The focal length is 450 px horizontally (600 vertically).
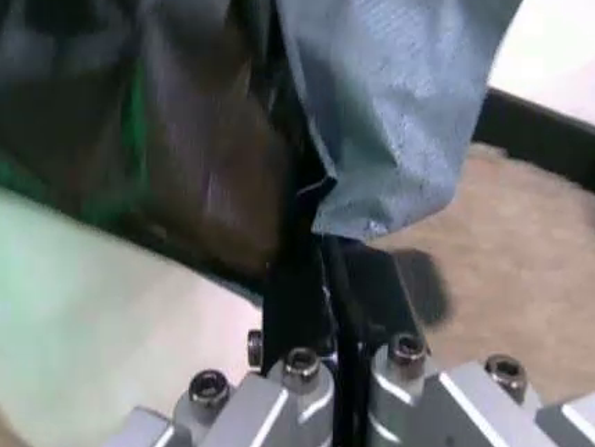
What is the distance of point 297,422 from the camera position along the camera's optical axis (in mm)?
81

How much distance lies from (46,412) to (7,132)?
147mm

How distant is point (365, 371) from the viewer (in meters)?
0.093

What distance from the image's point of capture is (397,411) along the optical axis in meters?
0.086

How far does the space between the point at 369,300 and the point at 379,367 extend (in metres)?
0.018

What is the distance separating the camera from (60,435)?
223 mm

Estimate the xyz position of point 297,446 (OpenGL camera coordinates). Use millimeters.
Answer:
(0, -31, -82)

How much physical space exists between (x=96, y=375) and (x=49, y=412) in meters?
0.046

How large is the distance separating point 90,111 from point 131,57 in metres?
0.015

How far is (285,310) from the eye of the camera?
0.104m

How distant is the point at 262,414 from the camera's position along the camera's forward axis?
0.072 meters

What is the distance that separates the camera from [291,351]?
0.296 feet

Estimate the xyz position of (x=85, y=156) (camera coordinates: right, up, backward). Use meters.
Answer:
(-0.051, 0.012, -0.106)

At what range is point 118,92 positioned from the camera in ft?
0.321

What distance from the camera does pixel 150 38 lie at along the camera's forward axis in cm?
9.3

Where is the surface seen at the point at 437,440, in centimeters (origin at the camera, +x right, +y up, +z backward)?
(2.5, -2.9, -8.0)

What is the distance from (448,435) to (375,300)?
0.032m
